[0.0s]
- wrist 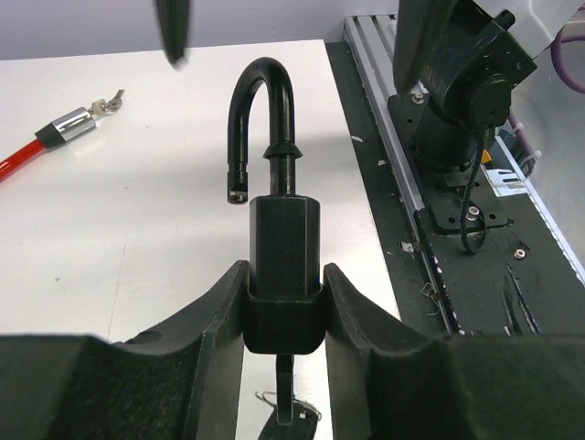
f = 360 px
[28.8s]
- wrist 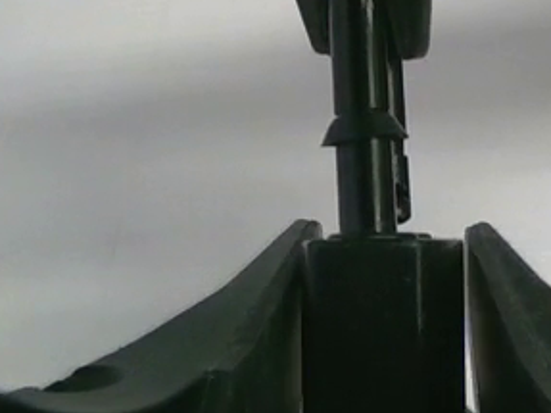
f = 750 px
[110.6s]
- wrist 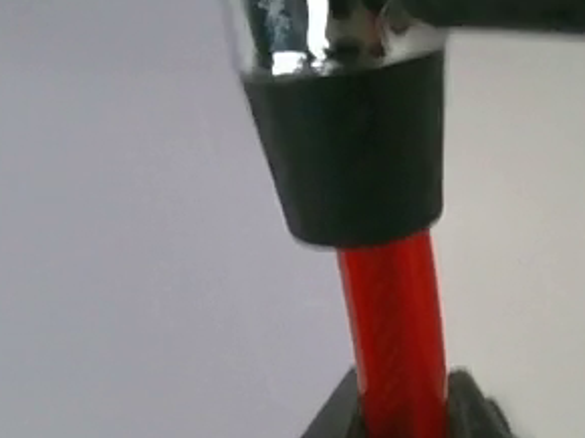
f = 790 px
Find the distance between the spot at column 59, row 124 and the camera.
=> 54.5 centimeters
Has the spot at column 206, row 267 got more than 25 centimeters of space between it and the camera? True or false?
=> true
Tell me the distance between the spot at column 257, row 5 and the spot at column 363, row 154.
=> 1.8 centimeters
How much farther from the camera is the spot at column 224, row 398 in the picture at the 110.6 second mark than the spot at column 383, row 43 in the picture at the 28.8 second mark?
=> 46.5 centimeters
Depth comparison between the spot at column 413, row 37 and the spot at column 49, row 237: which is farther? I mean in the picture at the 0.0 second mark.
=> the spot at column 49, row 237
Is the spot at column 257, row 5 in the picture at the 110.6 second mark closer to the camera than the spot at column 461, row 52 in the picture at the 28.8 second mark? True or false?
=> true
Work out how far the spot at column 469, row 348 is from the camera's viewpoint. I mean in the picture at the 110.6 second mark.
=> 41.5 centimeters
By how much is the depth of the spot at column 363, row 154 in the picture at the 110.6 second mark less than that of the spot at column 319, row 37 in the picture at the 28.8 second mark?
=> 4.1 centimeters
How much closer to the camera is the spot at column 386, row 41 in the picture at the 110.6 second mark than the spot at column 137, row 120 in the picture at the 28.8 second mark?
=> 20.4 centimeters
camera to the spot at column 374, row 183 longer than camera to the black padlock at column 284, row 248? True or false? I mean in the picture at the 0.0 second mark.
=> true
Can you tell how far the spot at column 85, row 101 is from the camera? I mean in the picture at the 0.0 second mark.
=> 44.9 centimeters
